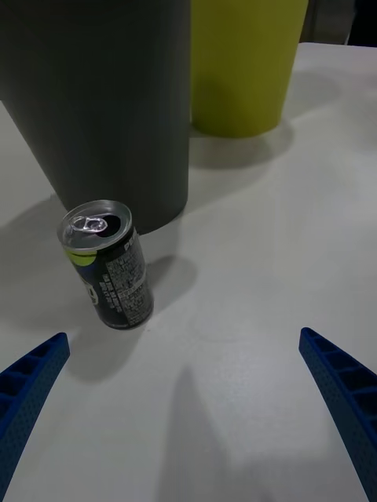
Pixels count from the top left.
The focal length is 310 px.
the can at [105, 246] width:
5 centimeters.
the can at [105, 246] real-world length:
11 centimeters.
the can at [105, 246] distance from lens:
20 centimeters.
